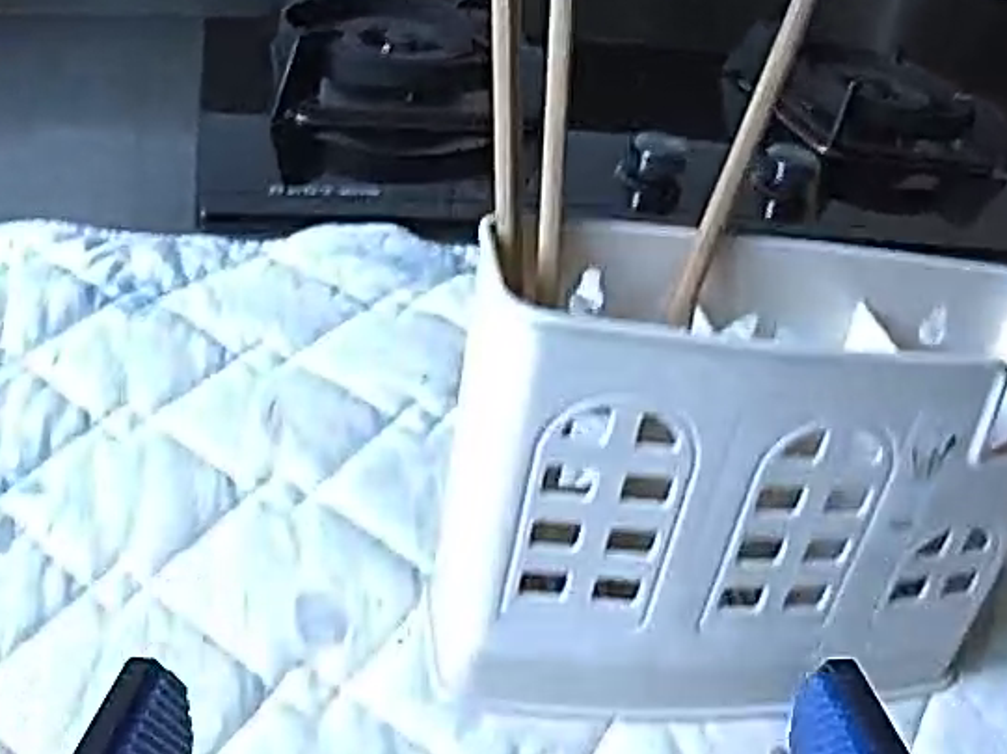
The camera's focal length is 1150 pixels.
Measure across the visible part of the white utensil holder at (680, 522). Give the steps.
Real size ≈ 15.5 cm
Edges: (723, 711), (772, 237)
Size in the image = √((772 − 723)² + (711 − 237)²) = 477 px
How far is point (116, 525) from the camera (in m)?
0.405
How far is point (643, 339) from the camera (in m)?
0.287
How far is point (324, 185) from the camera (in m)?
0.723
